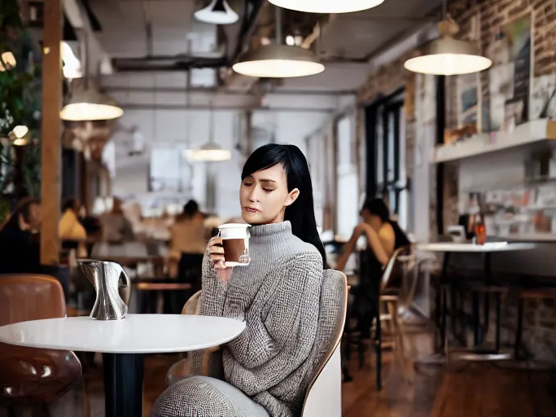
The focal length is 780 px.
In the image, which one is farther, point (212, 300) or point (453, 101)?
point (453, 101)

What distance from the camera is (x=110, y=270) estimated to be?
229 centimetres

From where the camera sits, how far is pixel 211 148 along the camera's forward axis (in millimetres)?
4979

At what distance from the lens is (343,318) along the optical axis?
2270 mm

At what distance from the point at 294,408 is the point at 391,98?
9.48 ft

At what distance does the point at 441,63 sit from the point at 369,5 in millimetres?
1776

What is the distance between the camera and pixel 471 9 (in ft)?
15.0

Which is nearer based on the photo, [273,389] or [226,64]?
[273,389]

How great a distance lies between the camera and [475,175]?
4543 mm

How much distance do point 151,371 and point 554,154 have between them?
2708mm

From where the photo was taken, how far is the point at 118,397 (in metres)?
2.16

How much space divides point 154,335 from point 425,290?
2909 millimetres

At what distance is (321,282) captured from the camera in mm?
2348

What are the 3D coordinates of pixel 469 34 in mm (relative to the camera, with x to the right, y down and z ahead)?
(1115, -1013, 4555)

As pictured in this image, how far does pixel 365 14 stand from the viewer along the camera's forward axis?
4783mm

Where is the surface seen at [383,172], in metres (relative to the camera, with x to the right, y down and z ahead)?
(0.65, -0.22, 4.82)

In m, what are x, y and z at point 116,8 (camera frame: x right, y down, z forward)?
(-1.04, -1.28, 5.01)

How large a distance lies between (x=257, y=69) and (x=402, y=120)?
96 centimetres

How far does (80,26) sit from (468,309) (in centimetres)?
298

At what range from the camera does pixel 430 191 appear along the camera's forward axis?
4.68 metres
